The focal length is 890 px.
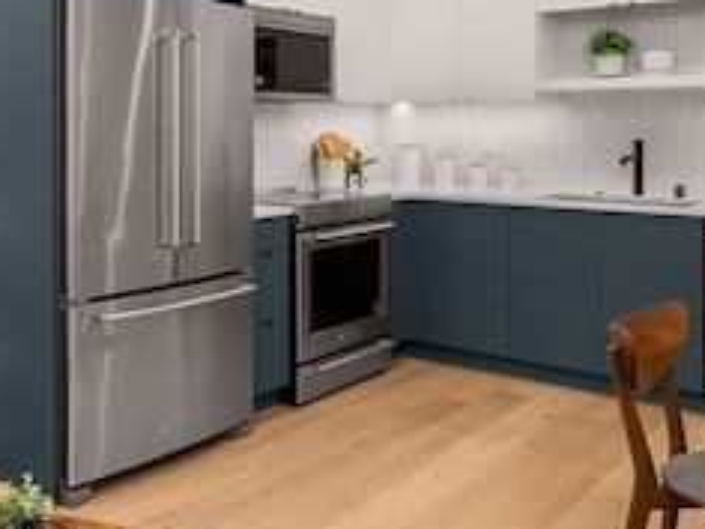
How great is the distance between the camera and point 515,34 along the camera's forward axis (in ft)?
15.9

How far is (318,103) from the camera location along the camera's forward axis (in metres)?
4.91

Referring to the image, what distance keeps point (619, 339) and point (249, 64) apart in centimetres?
204

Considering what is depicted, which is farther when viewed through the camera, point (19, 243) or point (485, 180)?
point (485, 180)

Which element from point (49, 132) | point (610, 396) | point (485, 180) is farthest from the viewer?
point (485, 180)

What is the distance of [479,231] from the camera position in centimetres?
473

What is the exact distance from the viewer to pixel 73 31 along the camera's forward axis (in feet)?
9.82

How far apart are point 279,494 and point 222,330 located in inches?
28.1

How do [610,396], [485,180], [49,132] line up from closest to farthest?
[49,132]
[610,396]
[485,180]

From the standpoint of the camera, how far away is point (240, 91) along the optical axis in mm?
3660

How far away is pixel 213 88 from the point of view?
3530 millimetres

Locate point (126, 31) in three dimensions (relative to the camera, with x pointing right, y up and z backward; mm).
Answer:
(-833, 864, -3164)

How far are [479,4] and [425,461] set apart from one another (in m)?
2.62

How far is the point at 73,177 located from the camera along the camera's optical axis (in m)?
3.08

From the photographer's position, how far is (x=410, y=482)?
11.4ft

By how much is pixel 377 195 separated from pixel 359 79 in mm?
812

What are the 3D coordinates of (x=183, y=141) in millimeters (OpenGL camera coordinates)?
(-663, 489, -3431)

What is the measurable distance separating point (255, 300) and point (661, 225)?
1.88 meters

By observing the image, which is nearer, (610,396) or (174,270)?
(174,270)

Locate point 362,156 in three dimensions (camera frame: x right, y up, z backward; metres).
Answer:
(0.06, 0.66, -5.27)

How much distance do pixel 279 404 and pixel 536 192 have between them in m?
1.91

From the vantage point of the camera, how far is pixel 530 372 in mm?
4761
